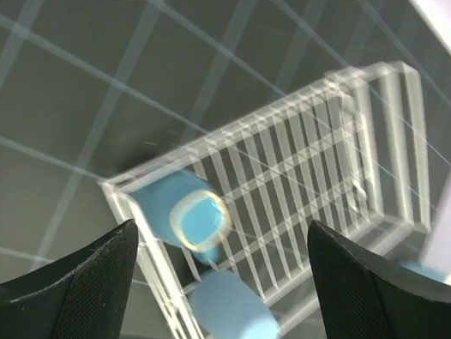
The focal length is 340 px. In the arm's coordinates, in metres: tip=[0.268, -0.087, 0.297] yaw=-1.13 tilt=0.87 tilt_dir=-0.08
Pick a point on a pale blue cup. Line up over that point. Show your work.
Pale blue cup: at (225, 306)
Spot straight below the gripper: (98, 170)
Offset right in the image: about 0.110 m
Offset up in the image: about -0.150 m
Image right, in the arm's axes = (cos(yaw), sin(yaw)) = (cos(-1.13), sin(-1.13)) = (0.427, -0.904)
Image up, in the arm's axes = (-sin(yaw), cos(yaw)) = (0.904, 0.427)
Move = offset right * image right + offset up * image up = 0.110 * (0.427, -0.904) + (-0.150) * (0.904, 0.427) = (-0.089, -0.163) m
New position = tip + move = (0.268, -0.087) + (-0.089, -0.163) = (0.179, -0.250) m
Distance to move = sqrt((-0.089)^2 + (-0.163)^2) = 0.186 m
Lined up to begin with (within 0.02 m)? 0.186 >= 0.02, so no
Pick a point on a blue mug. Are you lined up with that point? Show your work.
Blue mug: at (188, 216)
Spot straight below the gripper: (98, 170)
Offset right in the image: about 0.044 m
Offset up in the image: about -0.028 m
Image right, in the arm's axes = (cos(yaw), sin(yaw)) = (cos(-1.13), sin(-1.13)) = (0.427, -0.904)
Image up, in the arm's axes = (-sin(yaw), cos(yaw)) = (0.904, 0.427)
Move = offset right * image right + offset up * image up = 0.044 * (0.427, -0.904) + (-0.028) * (0.904, 0.427) = (-0.007, -0.052) m
New position = tip + move = (0.268, -0.087) + (-0.007, -0.052) = (0.261, -0.139) m
Distance to move = sqrt((-0.007)^2 + (-0.052)^2) = 0.052 m
Lined up (within 0.02 m)? 0.052 >= 0.02, so no
